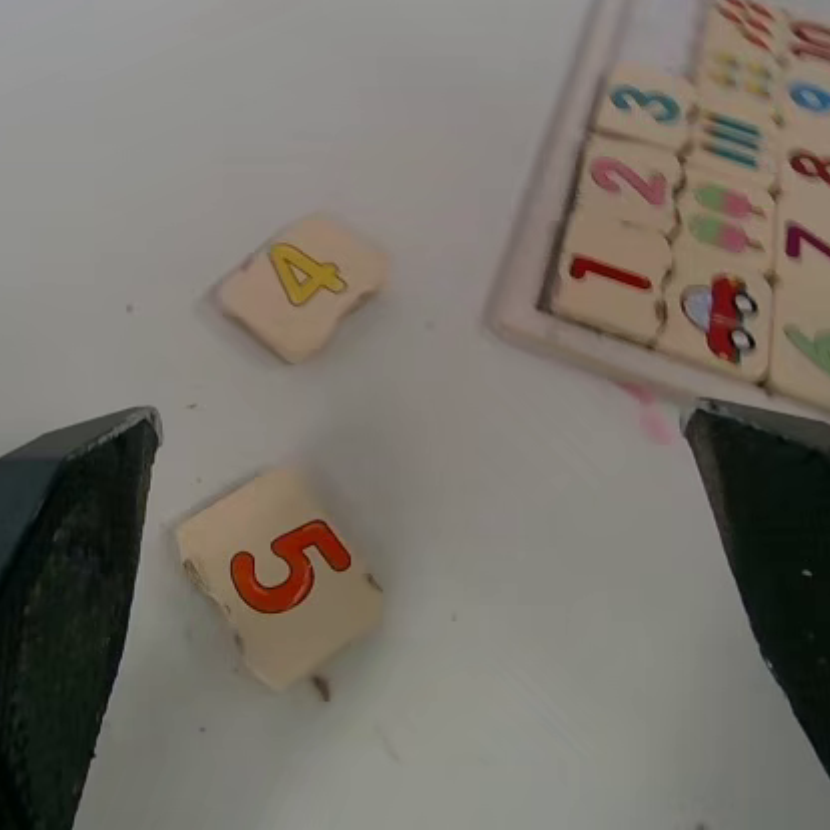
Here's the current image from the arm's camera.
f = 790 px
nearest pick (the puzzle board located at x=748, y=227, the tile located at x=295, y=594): The tile.
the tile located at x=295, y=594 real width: 1 in.
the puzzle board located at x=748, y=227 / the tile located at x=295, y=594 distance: 6 in.
